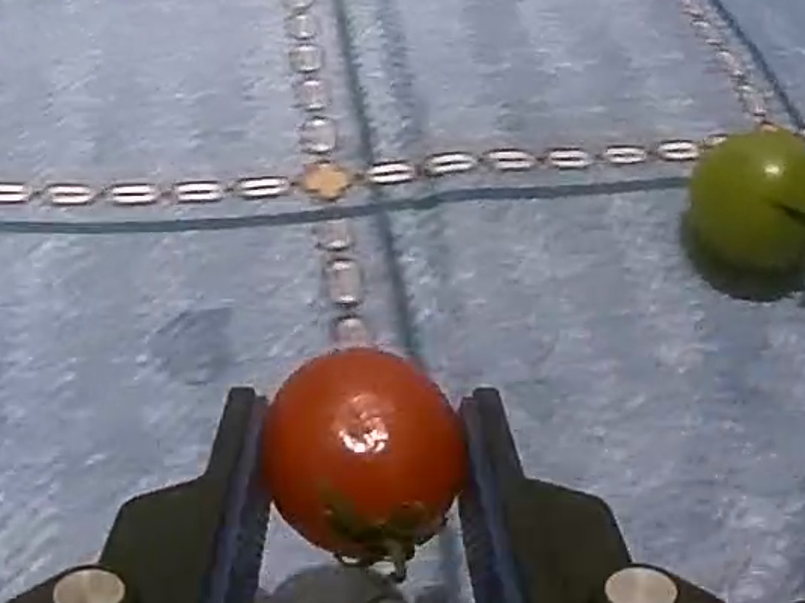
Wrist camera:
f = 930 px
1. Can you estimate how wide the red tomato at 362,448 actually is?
2.6cm
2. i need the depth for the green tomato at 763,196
19.0cm
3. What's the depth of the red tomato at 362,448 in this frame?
10.6cm
